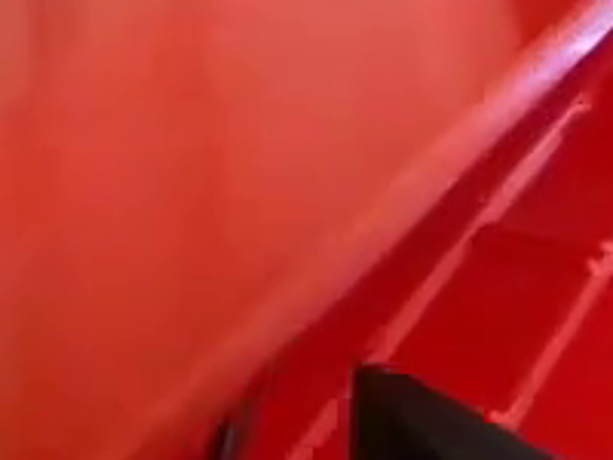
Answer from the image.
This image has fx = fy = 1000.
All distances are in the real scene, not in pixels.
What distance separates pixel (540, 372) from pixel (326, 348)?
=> 4 cm
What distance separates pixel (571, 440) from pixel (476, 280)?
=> 4 cm
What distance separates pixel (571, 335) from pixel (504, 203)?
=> 4 cm
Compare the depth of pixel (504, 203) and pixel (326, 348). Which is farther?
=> pixel (504, 203)
